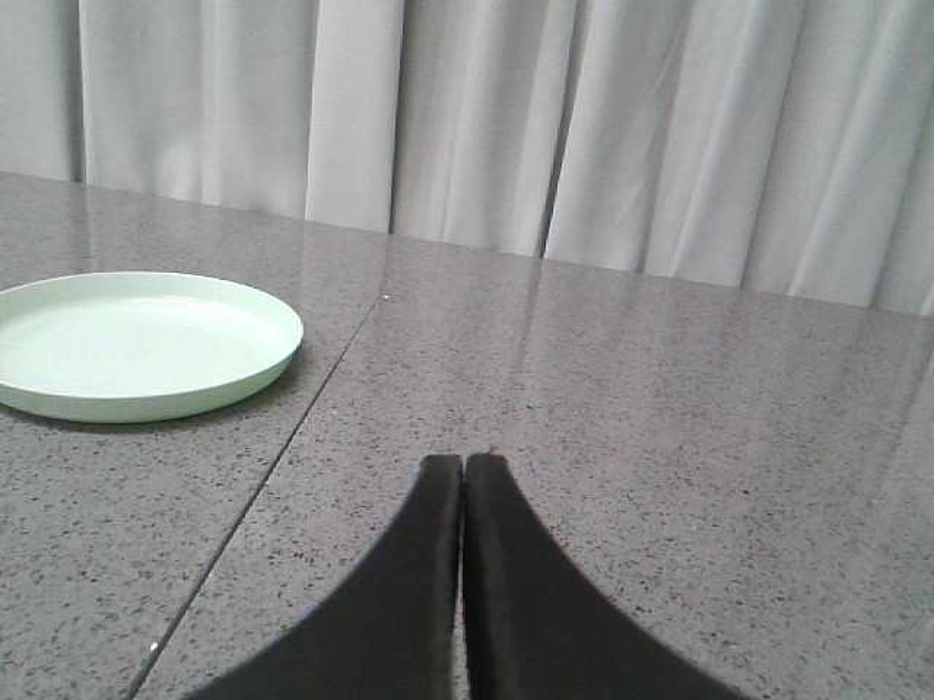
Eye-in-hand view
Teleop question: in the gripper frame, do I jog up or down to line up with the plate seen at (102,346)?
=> Down
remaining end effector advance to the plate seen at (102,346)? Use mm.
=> 297 millimetres
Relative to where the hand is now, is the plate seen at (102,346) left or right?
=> Left
